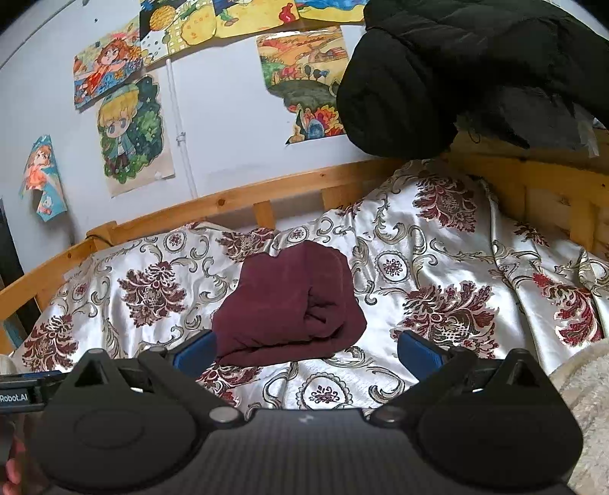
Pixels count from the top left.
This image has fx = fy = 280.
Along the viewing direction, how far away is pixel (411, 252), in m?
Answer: 0.51 metres
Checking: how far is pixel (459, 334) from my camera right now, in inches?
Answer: 13 inches
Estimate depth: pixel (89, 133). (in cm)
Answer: 67 centimetres
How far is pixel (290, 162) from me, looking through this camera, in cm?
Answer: 78 centimetres
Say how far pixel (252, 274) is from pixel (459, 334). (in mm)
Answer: 402 millimetres
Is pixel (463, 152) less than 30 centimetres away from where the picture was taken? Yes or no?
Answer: No
